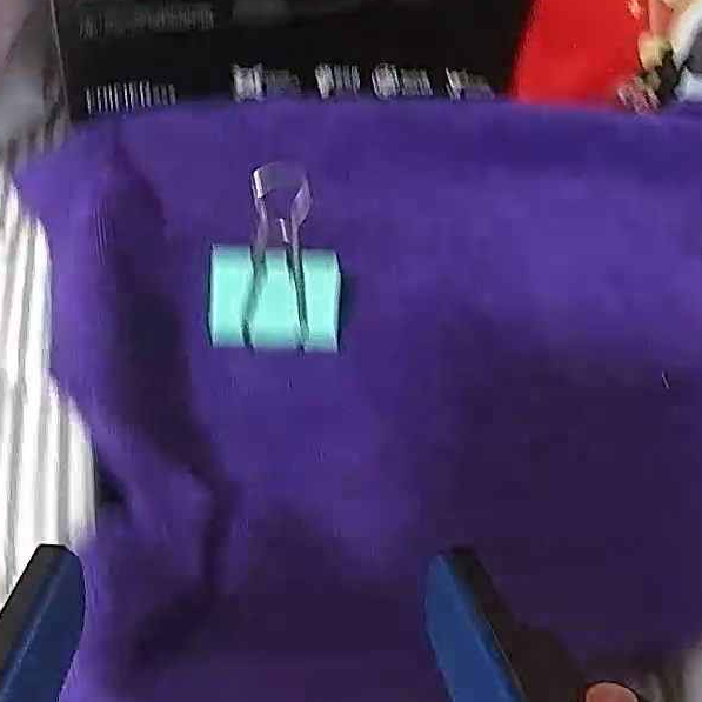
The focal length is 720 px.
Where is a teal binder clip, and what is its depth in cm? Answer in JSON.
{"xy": [269, 294], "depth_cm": 23.3}
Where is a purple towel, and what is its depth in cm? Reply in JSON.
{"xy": [622, 362], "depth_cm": 23.9}
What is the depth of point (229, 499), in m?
0.208
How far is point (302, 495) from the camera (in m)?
0.209
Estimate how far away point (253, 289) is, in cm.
23.3
